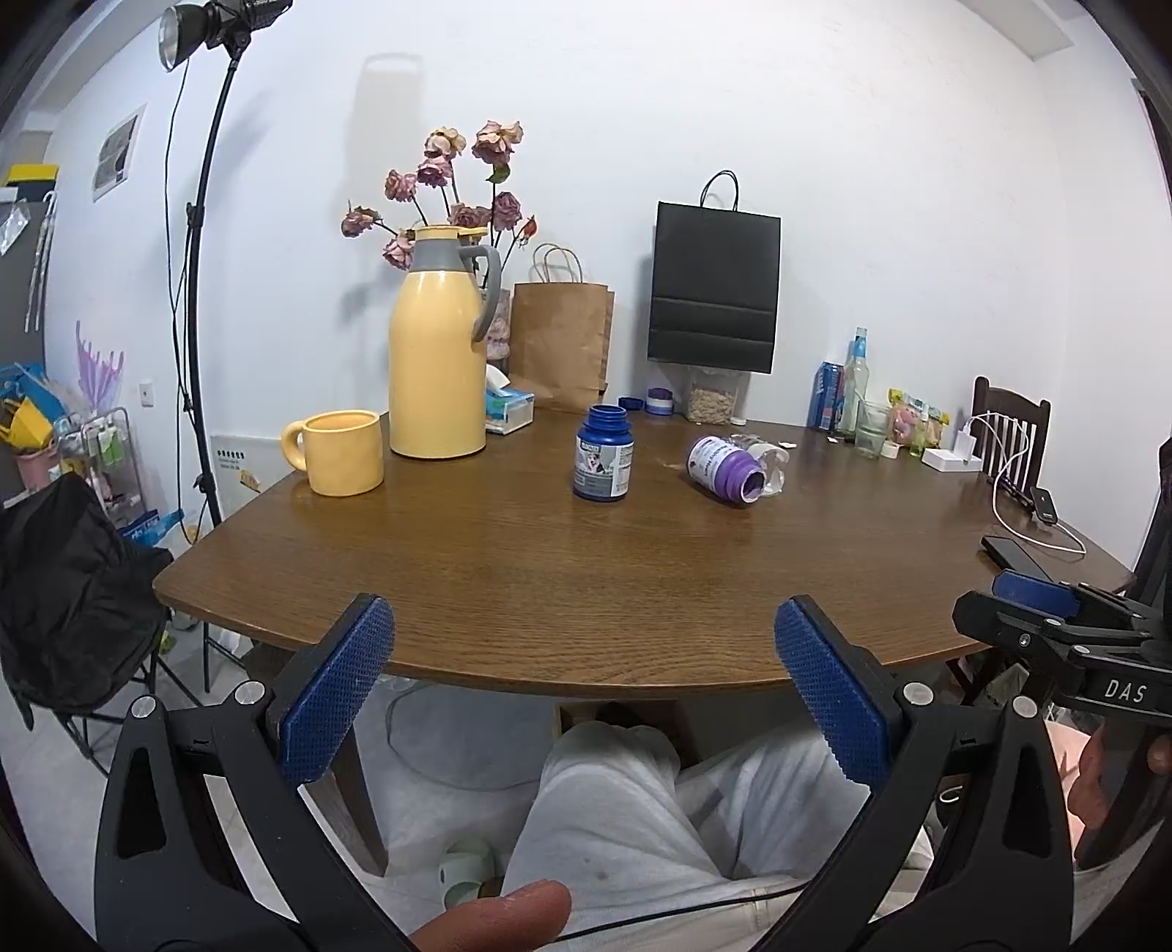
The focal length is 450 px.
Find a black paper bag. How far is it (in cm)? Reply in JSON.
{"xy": [715, 290], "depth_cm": 78.5}
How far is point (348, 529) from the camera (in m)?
0.385
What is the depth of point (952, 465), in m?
0.785
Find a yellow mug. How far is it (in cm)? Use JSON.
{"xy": [341, 452], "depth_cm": 42.6}
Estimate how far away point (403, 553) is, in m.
0.360
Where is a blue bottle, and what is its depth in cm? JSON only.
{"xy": [603, 455], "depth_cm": 47.4}
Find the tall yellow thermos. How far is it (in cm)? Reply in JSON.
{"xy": [438, 352], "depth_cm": 52.2}
